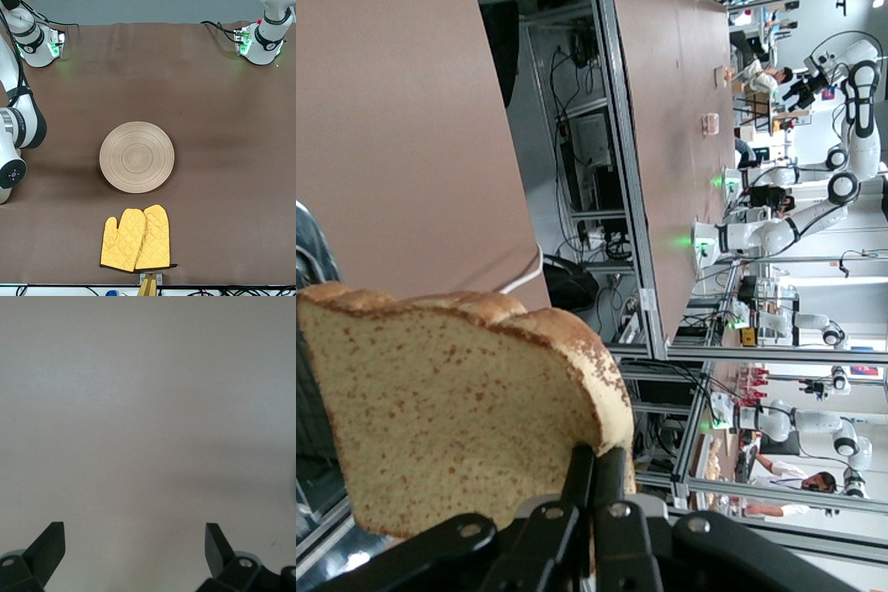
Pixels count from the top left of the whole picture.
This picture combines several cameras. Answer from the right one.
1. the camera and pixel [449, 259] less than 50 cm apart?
no
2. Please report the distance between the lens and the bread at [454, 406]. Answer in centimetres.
16.9 cm
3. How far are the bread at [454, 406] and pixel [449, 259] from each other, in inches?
19.7 in
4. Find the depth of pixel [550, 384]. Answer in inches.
5.9 in
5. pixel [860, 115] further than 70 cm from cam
yes
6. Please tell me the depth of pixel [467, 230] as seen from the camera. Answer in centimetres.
67.4 cm
